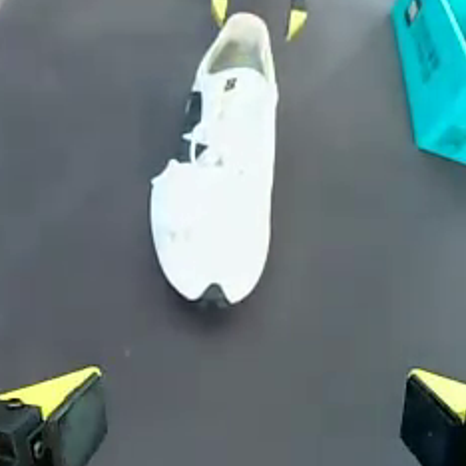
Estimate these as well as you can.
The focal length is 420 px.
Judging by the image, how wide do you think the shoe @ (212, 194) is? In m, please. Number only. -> 0.086
